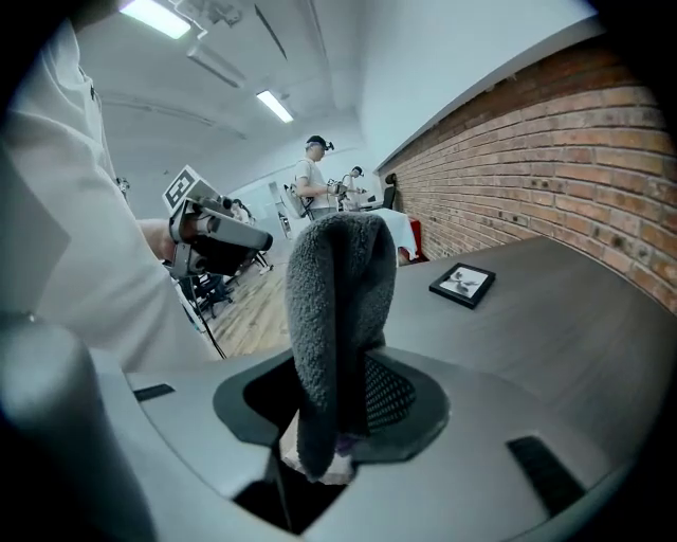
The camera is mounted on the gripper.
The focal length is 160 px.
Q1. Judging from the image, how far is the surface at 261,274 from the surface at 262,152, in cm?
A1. 307.8

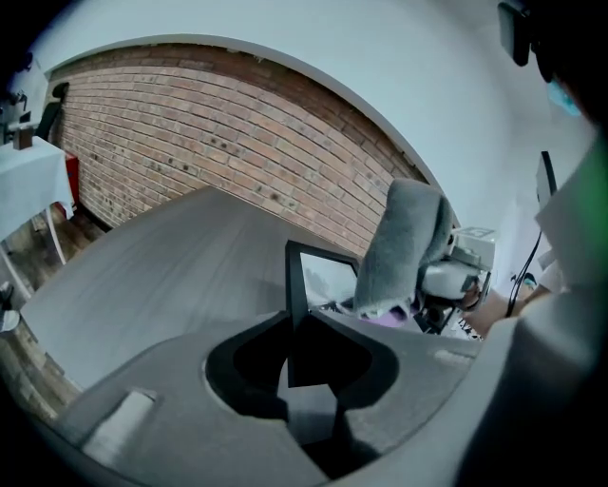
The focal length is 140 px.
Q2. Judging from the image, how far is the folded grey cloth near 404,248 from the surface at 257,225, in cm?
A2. 55.7

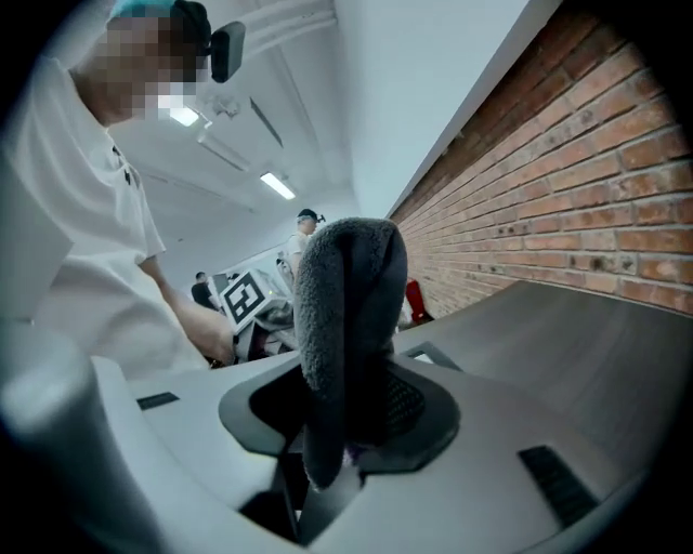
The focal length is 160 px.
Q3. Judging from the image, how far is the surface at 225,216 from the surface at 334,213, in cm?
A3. 307.8

